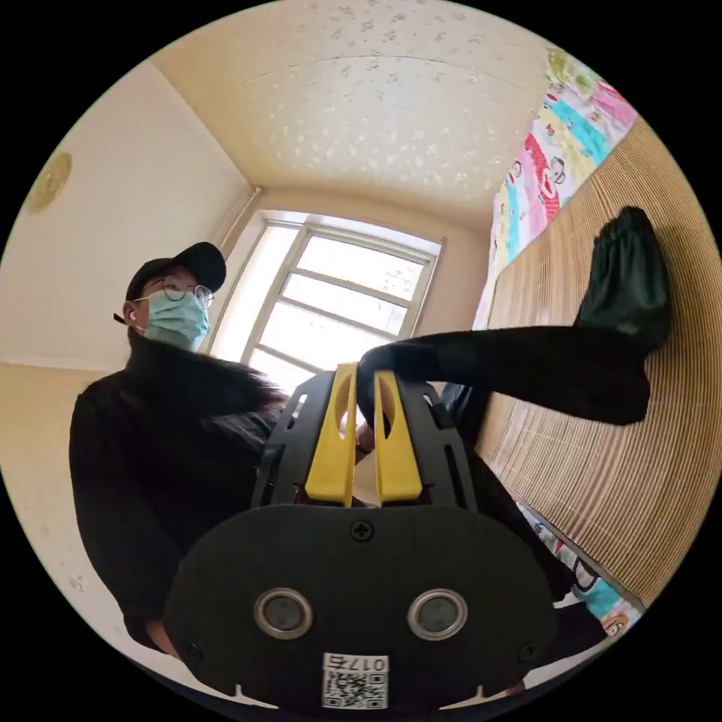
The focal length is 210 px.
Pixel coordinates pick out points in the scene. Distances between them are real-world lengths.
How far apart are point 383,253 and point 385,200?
47.9 centimetres

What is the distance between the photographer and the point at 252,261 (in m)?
1.964

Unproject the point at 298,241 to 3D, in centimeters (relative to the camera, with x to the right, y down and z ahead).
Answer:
(-64.2, -128.0, 183.3)

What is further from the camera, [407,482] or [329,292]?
[329,292]

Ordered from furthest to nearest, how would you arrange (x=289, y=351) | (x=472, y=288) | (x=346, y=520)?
(x=289, y=351), (x=472, y=288), (x=346, y=520)

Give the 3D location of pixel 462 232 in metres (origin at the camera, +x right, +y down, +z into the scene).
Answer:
(0.813, -1.111, 1.389)

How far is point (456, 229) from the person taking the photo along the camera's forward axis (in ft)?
4.597

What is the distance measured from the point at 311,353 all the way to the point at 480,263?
158.4cm

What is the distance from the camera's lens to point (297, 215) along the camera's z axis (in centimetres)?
167.8

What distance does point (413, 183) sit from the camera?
117.6 cm

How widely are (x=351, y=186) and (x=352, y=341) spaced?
53.87 inches

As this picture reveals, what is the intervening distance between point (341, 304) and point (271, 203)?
54.62 inches

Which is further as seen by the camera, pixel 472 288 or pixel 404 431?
pixel 472 288

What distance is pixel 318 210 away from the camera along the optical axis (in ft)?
5.252

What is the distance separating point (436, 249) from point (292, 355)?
1.549 metres

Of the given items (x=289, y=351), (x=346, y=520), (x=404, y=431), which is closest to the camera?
(x=346, y=520)

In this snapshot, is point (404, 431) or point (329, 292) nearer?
point (404, 431)

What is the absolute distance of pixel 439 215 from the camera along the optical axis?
4.616ft

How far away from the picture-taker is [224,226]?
163.3 cm

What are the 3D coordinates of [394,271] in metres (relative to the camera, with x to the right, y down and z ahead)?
(0.278, -0.853, 1.713)

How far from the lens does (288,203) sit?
5.388ft

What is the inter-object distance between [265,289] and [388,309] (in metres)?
1.258

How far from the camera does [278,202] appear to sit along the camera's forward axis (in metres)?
1.657
